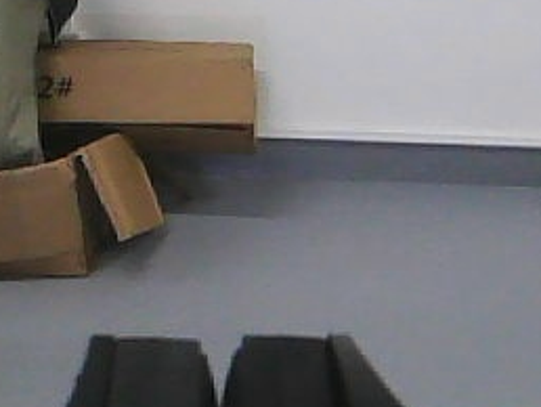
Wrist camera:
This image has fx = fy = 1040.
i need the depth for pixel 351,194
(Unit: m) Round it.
2.5
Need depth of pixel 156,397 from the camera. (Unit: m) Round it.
0.1
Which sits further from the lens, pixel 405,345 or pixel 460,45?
pixel 460,45
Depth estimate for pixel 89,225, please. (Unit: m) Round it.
2.1
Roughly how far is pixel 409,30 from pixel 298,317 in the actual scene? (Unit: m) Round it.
0.8
